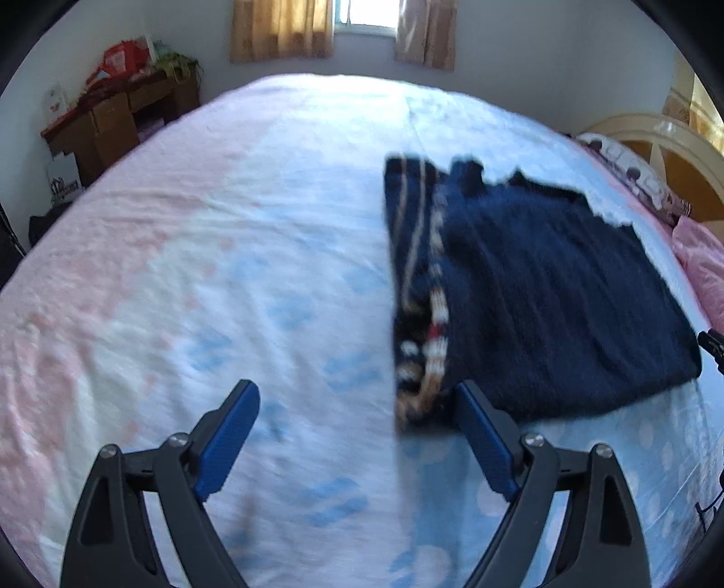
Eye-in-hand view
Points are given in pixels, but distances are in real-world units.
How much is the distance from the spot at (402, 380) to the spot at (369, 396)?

About 19 mm.

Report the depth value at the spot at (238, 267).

About 188 mm.

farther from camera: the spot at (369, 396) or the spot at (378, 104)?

The spot at (378, 104).

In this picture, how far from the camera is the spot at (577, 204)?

About 275 mm.

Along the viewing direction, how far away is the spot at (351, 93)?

About 574 mm.

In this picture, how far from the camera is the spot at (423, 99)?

About 610 mm.

